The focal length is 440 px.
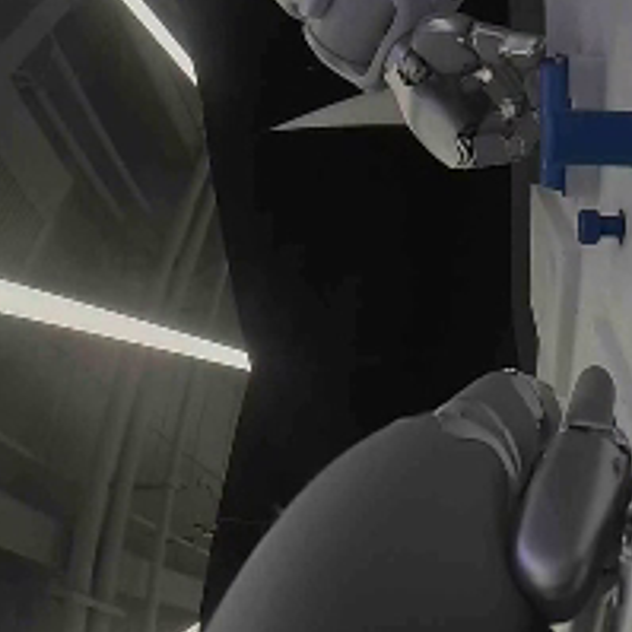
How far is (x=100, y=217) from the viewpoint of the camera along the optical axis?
3.06 meters

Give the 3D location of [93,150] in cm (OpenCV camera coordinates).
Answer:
(-153.9, -93.1, 286.7)

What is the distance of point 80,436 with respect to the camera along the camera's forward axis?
2.89 meters

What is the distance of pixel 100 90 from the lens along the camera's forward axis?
2.79 metres

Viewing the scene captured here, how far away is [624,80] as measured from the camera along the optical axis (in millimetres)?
144

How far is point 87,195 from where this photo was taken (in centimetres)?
290.6

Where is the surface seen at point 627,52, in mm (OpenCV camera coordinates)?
(115, -94, 138)

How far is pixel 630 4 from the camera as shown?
0.14 m

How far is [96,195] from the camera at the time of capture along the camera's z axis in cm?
299.1

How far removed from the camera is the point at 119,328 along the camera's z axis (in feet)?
8.61

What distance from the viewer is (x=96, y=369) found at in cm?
304.0

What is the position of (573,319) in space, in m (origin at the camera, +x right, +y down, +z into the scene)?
(0.181, -0.004, 0.276)
